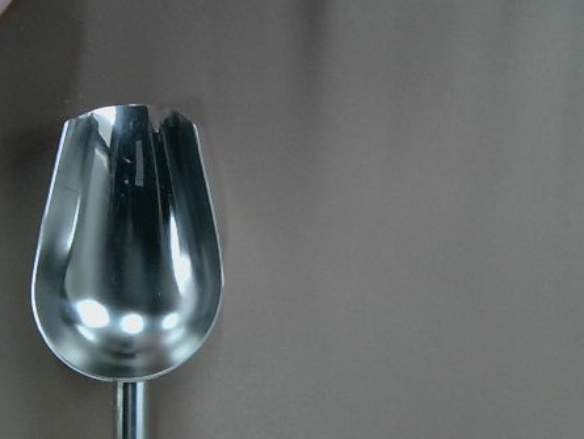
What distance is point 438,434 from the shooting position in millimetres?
368

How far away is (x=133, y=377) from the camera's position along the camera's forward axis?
31.0 cm

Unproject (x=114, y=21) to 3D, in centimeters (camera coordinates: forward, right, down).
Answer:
(33.7, -9.8, -10.9)

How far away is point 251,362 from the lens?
1.173 ft

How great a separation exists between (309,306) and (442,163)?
115mm

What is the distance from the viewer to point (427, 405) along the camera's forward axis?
0.366 m

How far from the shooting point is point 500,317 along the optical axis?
36.4cm

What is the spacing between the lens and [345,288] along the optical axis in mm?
357

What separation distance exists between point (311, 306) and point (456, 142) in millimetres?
127

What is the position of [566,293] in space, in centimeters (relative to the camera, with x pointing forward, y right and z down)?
(36.5, 16.5, 4.5)

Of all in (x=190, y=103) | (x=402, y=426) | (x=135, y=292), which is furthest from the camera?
(x=402, y=426)

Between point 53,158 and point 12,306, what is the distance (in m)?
0.088

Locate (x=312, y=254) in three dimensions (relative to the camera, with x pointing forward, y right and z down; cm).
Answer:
(35.4, 1.2, 2.0)

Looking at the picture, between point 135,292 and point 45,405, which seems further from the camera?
point 45,405

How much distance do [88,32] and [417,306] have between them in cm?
24.5

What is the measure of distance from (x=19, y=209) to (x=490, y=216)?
27.1cm

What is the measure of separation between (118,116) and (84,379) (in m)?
0.153

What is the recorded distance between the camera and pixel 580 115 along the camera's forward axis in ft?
1.171

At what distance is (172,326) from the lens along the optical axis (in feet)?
1.042

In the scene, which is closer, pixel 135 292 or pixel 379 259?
pixel 135 292

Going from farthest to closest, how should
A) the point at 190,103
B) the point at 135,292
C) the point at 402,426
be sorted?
the point at 402,426
the point at 190,103
the point at 135,292

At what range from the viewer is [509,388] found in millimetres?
368
